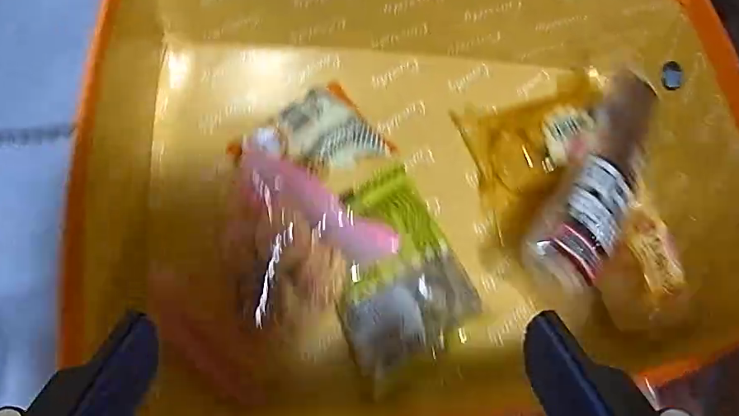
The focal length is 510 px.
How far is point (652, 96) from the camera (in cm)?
27.1
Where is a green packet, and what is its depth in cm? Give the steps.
Pixel: (397, 308)
Opposite edges: (338, 308), (449, 245)
Size in the image = √((449 - 338)² + (308 - 245)²) = 128 px
True size ≈ 6.4 cm
Distance from the camera = focal length × true size / size in the image = 510 × 6.4 / 128 = 25.5 cm
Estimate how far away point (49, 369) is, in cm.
20.2
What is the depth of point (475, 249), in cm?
26.4
